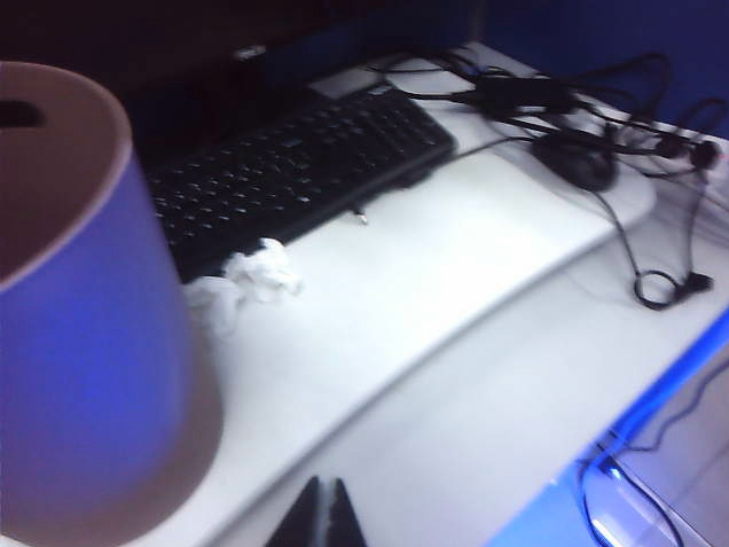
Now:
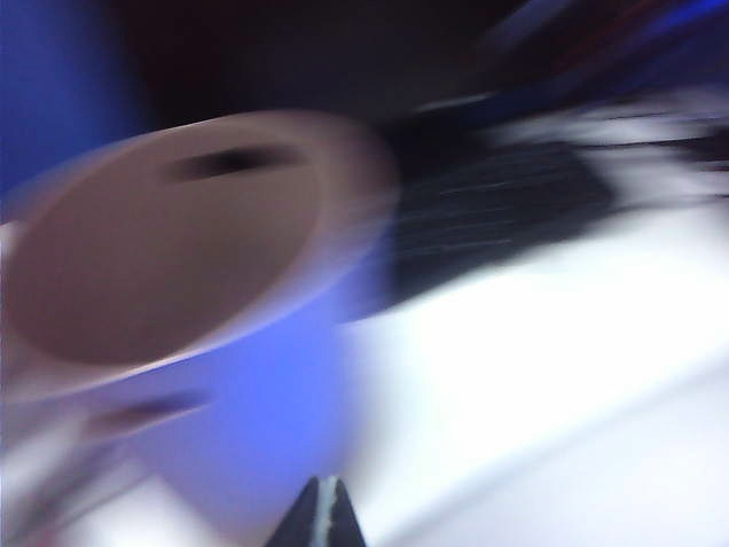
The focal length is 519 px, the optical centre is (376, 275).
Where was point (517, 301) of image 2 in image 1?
[329, 256]
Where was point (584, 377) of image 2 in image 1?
[393, 320]
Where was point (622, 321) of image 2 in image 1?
[423, 264]
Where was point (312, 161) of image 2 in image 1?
[58, 118]
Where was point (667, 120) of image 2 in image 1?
[452, 76]
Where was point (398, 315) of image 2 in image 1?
[208, 287]
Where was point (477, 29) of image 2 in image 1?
out of view
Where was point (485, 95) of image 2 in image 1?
[272, 49]
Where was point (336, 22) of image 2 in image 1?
out of view
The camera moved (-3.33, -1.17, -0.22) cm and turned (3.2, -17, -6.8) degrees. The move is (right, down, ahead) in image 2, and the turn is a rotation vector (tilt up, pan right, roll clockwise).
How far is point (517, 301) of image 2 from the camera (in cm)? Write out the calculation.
Match in image 1: (329, 256)
Lens distortion: small
With the camera's turn undone = (329, 256) rotated by (-3.2, 17, 6.8) degrees = (485, 289)
Shift in x = 485 - 517 = -32 px
Pixels from centre = 485 - 376 = 109 px
Depth = (focal length * move right - pixels from centre * move ahead) / shift = (519 * (-3.33) - 109 * (-0.22)) / (-32) = (-1728.27 - (-23.98)) / (-32) = -1704.29 / (-32) = 53.3 cm
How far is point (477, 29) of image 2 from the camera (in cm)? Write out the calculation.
Match in image 1: out of view, so can't triangulate
Depth by eye: about 49.2 cm
